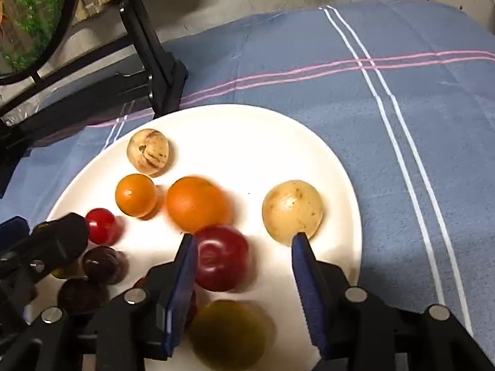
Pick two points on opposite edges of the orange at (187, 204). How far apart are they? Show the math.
Real size ≈ 4.0 cm
Edge pixels: (167, 210), (226, 195)
Size in the image = sqrt((226 - 167)^2 + (210 - 195)^2) = 61 px
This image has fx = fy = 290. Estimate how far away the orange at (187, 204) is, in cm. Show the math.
Depth = focal length * real size / size in the image = 290 * 4.0 / 61 = 19.0 cm
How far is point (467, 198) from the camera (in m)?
0.15
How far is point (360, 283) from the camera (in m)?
0.15
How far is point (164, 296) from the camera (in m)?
0.08
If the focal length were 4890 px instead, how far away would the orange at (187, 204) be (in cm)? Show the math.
Depth = focal length * real size / size in the image = 4890 * 4.0 / 61 = 320.7 cm
